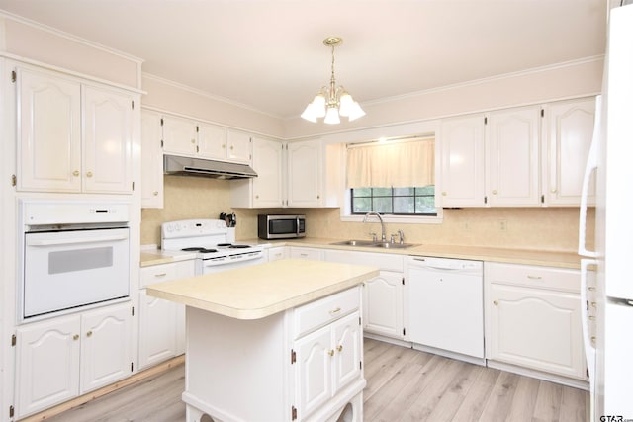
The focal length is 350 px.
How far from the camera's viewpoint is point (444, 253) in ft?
10.0

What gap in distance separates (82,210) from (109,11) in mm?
1268

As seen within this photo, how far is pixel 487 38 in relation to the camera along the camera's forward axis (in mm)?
2430

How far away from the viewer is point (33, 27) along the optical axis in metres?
2.21

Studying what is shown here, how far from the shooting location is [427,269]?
313 cm

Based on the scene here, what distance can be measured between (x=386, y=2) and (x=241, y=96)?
210 centimetres

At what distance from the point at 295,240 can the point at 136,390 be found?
221 cm

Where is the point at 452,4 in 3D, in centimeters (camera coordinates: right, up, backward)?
(78, 119, -202)

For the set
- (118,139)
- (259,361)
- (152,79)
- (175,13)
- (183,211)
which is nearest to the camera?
(259,361)

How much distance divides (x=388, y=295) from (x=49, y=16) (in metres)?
3.30

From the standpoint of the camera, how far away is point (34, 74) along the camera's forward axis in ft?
7.16

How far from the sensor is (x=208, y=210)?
3.97 m

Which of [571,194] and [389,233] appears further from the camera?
[389,233]

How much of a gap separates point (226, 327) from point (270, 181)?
2732 mm

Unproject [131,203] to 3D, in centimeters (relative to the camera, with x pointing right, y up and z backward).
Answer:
(-141, 6, -267)

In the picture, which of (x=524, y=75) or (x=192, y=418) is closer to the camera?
(x=192, y=418)

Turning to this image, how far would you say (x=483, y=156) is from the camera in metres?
3.16

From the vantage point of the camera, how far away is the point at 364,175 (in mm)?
4230

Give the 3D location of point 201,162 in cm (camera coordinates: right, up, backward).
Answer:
(-111, 47, -339)

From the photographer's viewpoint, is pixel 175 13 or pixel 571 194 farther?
pixel 571 194

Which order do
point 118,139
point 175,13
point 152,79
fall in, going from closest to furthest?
point 175,13
point 118,139
point 152,79

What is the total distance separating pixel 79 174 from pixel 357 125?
2728 millimetres

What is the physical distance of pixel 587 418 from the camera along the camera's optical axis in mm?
2182
